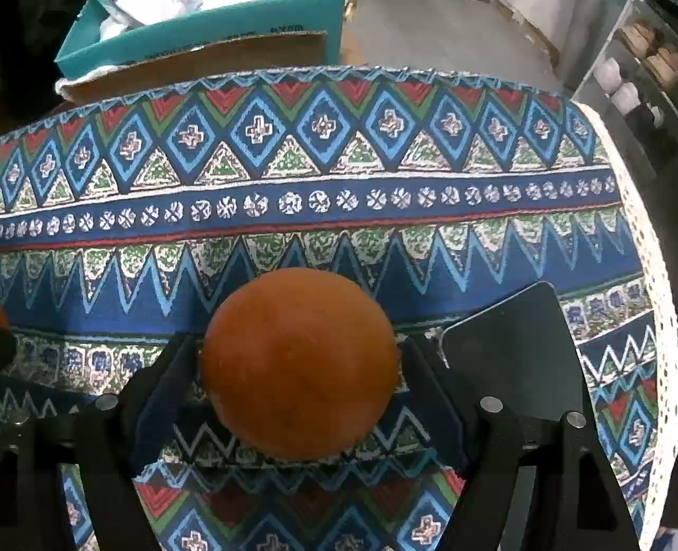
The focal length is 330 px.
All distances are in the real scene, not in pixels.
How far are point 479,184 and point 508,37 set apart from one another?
1345 millimetres

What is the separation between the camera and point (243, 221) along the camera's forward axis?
15.0 cm

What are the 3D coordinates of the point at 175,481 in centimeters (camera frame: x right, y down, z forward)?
(-7.1, 9.7, 11.4)

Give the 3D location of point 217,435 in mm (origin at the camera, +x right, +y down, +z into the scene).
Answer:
(-52, 72, 125)

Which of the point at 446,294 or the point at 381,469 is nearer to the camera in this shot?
the point at 381,469

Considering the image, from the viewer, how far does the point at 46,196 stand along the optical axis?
0.445ft

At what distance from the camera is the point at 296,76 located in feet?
0.521

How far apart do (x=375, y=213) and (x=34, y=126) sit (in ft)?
0.796

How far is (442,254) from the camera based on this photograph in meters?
0.158

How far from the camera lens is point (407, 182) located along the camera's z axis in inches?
6.39

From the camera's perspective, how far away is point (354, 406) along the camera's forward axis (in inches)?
3.61

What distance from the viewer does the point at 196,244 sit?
145mm

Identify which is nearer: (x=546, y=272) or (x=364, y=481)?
(x=364, y=481)

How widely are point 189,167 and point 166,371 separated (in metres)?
0.110

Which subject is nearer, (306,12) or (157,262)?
(157,262)

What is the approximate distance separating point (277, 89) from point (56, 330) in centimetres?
18.2

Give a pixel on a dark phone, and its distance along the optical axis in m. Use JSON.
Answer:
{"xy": [514, 361], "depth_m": 0.137}

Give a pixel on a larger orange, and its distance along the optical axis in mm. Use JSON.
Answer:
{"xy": [300, 361], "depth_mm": 88}

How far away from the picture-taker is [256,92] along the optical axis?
0.154 m
